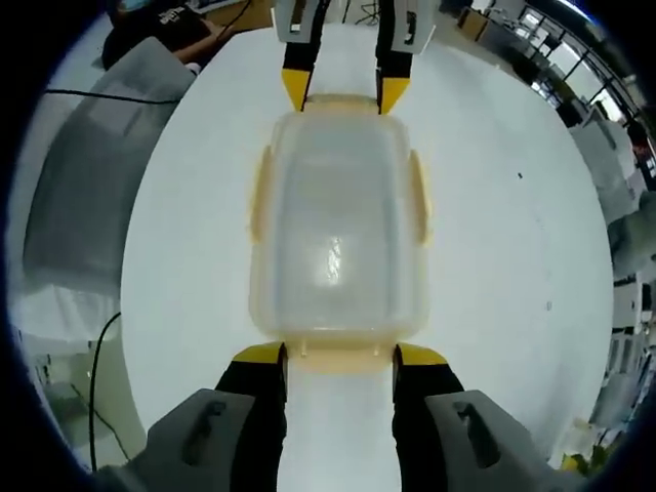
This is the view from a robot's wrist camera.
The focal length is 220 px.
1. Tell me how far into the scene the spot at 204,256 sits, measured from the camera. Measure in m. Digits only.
0.200
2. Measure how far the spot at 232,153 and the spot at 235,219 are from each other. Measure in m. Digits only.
0.093
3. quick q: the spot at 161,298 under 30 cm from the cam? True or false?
true
